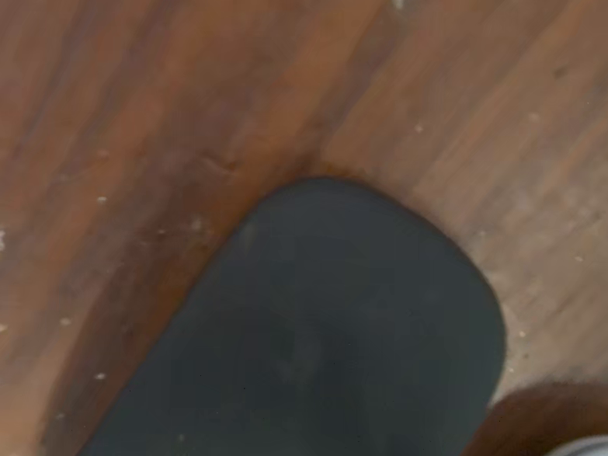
Give me the range from the camera to pixel 235,38. about 4 inches
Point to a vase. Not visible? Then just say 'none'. none
Locate the black mouse and estimate the distance from the camera (inches). Not visible? Then just say 'none'. 289,368, 4 inches
